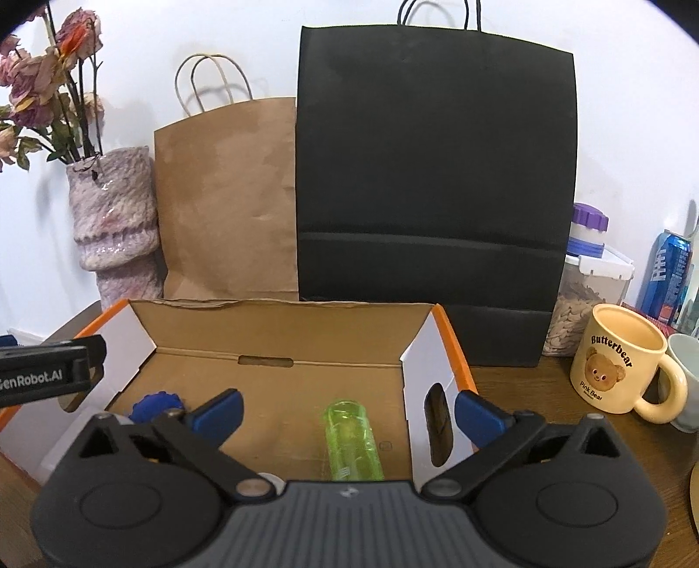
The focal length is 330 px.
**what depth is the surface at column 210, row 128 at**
303 mm.

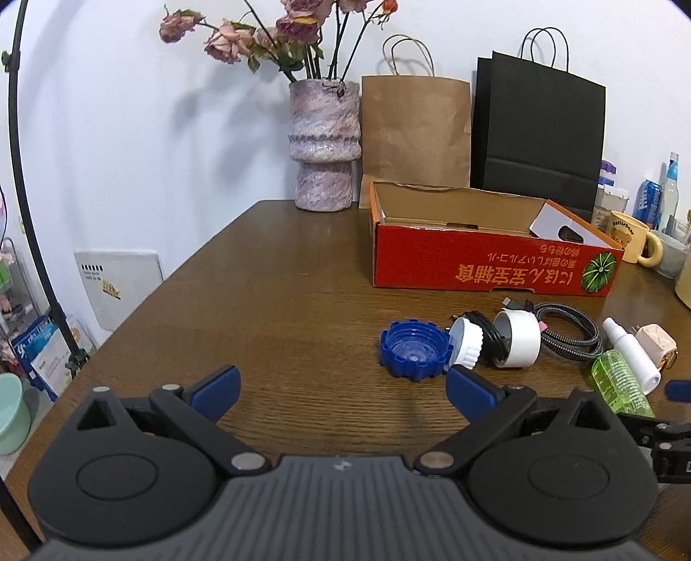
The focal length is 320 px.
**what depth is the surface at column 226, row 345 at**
260 mm.

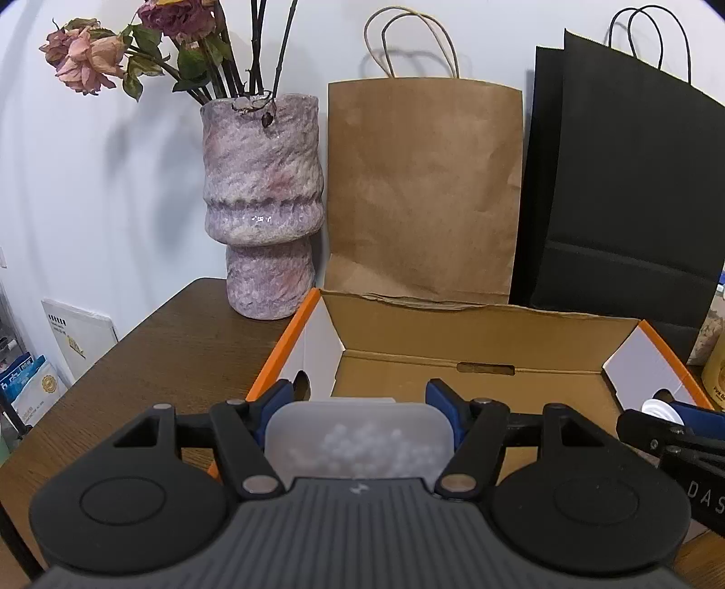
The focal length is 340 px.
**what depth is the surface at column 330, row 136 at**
340 mm.

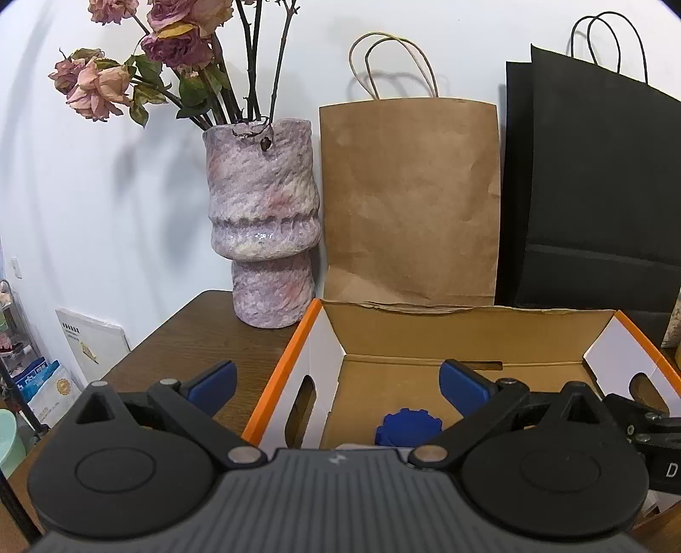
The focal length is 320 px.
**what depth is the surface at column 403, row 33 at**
302 mm.

